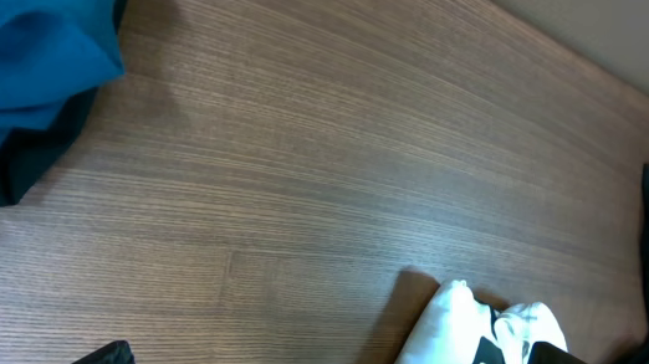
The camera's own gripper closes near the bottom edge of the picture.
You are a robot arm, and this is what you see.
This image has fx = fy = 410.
Input: lateral offset of the blue garment at (27, 51) from the end effector's fingertips. Measure in centimetres. Tell me briefly.
Output: 12.0 cm left, more or less.
Input: How far is it, along the gripper's heading, from the fingertips to the blue garment at (27, 51) in centimetres? Tell me briefly.
Output: It's 10.0 cm.
Input: How much do I need to move up or down, in my own frame, to center the gripper on the blue garment at (27, 51) in centimetres? Tell me briefly.
Output: 6.3 cm up in the tool frame.
